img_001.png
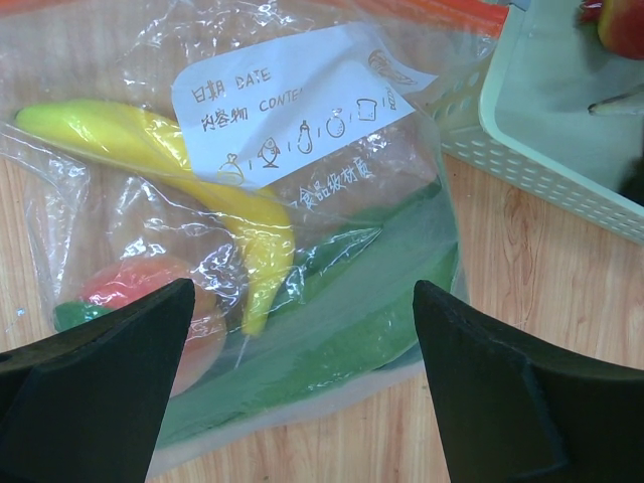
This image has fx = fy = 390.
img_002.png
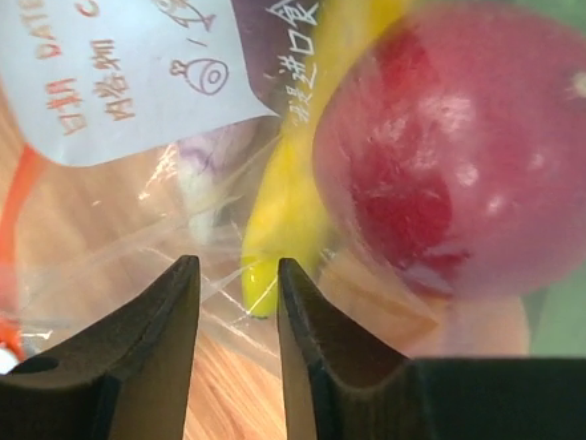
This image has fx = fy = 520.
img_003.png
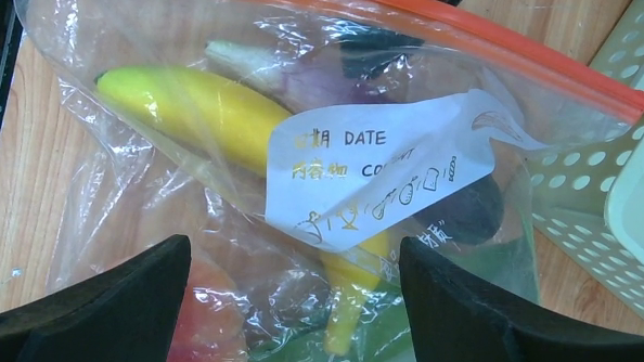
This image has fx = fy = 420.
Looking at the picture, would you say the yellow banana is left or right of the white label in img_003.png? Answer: left
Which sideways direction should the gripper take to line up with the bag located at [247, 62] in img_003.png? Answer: left
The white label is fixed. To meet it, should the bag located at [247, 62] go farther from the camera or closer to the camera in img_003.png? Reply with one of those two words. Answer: closer
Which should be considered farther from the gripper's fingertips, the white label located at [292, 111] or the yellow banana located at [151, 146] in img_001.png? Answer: yellow banana
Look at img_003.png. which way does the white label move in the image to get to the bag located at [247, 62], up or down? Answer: up
